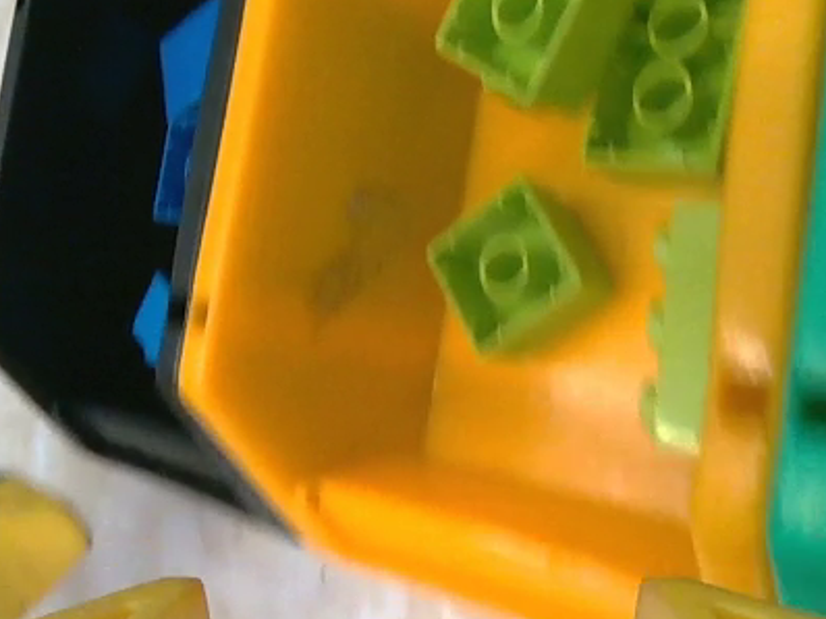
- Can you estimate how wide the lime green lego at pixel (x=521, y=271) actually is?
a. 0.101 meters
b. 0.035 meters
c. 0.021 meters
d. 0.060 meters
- b.
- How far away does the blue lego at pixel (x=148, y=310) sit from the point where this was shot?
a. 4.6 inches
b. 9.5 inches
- b.
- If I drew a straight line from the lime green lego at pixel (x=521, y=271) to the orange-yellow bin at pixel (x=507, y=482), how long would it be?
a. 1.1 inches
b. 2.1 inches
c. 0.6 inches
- b.
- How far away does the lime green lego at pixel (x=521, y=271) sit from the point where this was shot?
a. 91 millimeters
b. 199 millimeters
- b.
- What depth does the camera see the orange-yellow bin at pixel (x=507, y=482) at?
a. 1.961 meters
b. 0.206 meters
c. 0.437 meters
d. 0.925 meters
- b.
